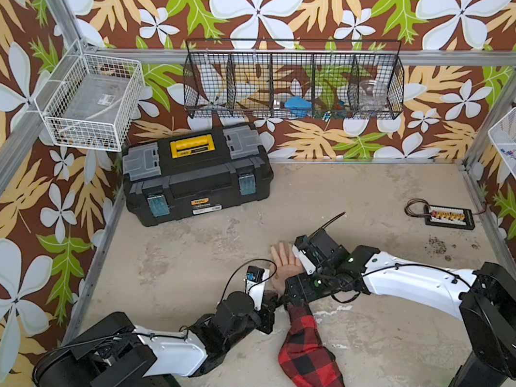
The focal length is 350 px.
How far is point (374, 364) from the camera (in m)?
0.83
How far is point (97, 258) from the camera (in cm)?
105.1
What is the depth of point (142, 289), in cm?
94.2
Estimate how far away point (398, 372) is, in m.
0.82
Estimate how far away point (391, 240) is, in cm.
103.3
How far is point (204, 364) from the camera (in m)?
0.63
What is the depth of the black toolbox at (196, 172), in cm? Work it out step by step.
Opposite edges: (188, 131), (204, 212)
True span ≈ 24.3 cm
Span in the image = √((204 − 188)² + (212 − 131)²) = 83 px
Depth = focal length × true span ÷ span in the image = 350 × 24.3 ÷ 83 = 102.5 cm
